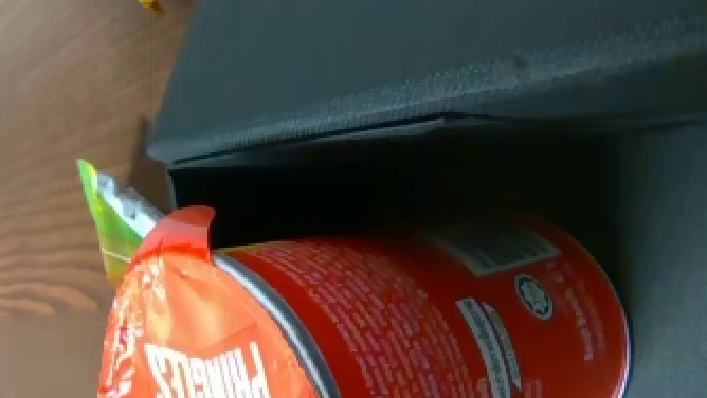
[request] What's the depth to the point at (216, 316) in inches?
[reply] 4.4 inches
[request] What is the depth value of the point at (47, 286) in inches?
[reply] 15.8 inches
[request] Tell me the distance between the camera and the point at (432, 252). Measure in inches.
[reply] 5.4 inches
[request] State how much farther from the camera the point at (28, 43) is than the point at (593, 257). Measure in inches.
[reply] 8.6 inches
